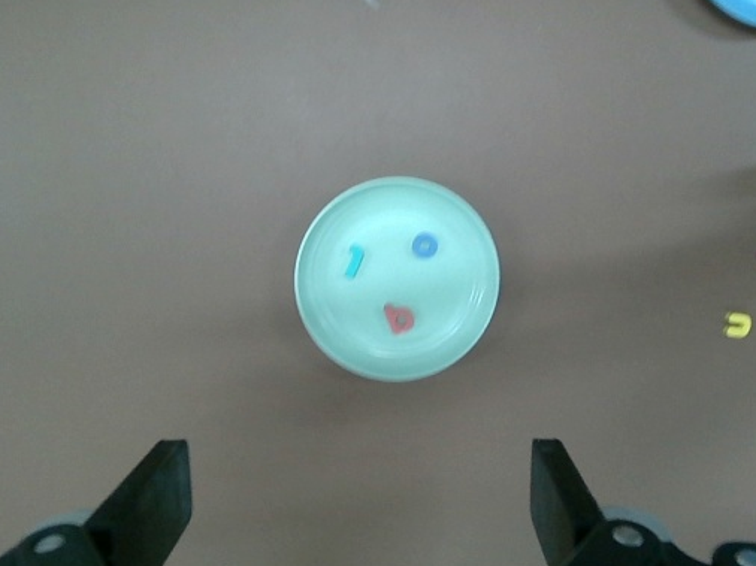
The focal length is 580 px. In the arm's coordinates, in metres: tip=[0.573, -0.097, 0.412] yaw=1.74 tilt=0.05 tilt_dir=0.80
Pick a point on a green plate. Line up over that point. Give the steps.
Green plate: at (344, 317)
Spot straight below the gripper: (377, 244)
Error right in the image ≈ -0.035 m
Error up in the image ≈ -0.070 m
Image right, in the arm's axes = (cos(yaw), sin(yaw)) = (cos(1.74), sin(1.74)) = (-0.168, 0.986)
Image up, in the arm's axes = (-sin(yaw), cos(yaw)) = (-0.986, -0.168)
Move = error right × image right + error up × image up = -0.035 × (-0.168, 0.986) + (-0.070) × (-0.986, -0.168) = (0.075, -0.023) m
Goal = tip + move = (0.573, -0.097) + (0.075, -0.023) = (0.648, -0.120) m
Distance to move = √(0.075² + (-0.023)²) = 0.078 m
Lined up before moving (within 0.02 m)? 0.078 ≥ 0.02, so no
